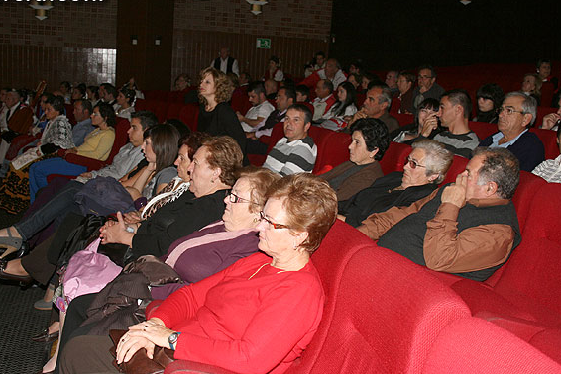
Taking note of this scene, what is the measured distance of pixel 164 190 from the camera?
3.09 meters

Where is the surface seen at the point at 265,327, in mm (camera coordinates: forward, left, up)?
(1463, 43, -387)

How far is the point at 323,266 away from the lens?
1.60 m

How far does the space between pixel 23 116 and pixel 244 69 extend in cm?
536

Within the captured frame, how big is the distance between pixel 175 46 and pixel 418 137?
834cm

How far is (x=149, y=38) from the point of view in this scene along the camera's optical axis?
1010 centimetres

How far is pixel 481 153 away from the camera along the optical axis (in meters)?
2.27

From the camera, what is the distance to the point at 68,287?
2.31m

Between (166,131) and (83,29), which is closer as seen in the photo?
(166,131)

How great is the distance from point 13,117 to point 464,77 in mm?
6969

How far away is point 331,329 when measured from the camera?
4.77 ft

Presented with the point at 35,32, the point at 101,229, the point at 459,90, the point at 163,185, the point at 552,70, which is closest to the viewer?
the point at 101,229

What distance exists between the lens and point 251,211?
2.07 meters

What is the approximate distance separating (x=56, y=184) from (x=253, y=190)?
259 cm

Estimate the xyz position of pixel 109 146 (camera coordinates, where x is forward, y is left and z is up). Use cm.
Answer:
(507, 165, 39)

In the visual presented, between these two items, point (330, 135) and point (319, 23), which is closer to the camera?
point (330, 135)

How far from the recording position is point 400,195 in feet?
8.79

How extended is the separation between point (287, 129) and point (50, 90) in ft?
28.7

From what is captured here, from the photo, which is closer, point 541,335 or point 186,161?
point 541,335

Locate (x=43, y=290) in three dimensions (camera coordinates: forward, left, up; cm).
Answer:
(346, 156, -68)

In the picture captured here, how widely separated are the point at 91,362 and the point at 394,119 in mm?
3602

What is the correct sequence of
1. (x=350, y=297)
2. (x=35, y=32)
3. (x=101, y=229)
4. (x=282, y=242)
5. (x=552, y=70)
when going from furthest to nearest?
(x=35, y=32), (x=552, y=70), (x=101, y=229), (x=282, y=242), (x=350, y=297)

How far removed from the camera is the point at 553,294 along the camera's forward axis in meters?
1.97
